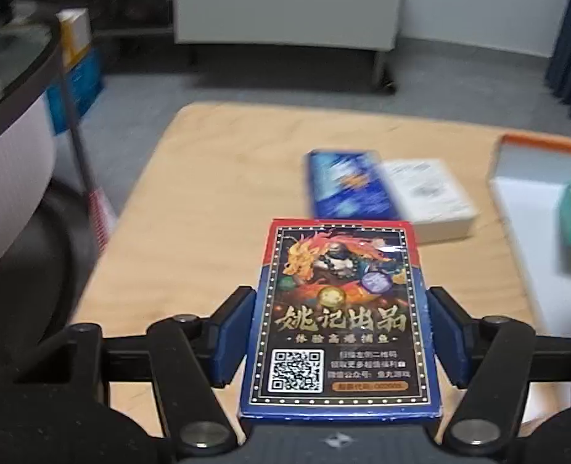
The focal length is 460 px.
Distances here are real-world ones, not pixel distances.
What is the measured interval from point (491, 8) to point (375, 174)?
1577 mm

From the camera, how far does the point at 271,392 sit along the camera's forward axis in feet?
0.39

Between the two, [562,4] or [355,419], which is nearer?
[355,419]

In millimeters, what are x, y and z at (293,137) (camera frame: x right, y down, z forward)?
(7, -94, 452)

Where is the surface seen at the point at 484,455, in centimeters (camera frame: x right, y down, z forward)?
(2.8, 3.3, 5.7)

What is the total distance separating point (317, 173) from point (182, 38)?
39.33 inches

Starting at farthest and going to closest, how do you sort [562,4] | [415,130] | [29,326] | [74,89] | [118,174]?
1. [562,4]
2. [74,89]
3. [118,174]
4. [29,326]
5. [415,130]

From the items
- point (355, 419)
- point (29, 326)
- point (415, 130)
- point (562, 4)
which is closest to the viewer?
point (355, 419)

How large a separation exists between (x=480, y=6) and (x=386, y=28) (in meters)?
0.67

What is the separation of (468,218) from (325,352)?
0.25 meters

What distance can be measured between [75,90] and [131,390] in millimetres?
1157

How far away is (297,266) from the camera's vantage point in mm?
159

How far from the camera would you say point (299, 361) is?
0.416ft

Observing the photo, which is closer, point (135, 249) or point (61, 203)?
point (135, 249)

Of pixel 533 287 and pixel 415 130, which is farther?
pixel 415 130

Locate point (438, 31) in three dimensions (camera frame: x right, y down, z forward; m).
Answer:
(0.585, -0.779, 1.599)

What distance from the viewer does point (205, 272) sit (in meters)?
0.32

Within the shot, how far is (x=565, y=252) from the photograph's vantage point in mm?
332

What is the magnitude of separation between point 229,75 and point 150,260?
122.8 cm

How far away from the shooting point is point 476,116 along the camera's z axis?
4.315ft

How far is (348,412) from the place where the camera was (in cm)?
11.2

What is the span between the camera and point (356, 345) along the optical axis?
5.08 inches

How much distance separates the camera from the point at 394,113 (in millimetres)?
1295
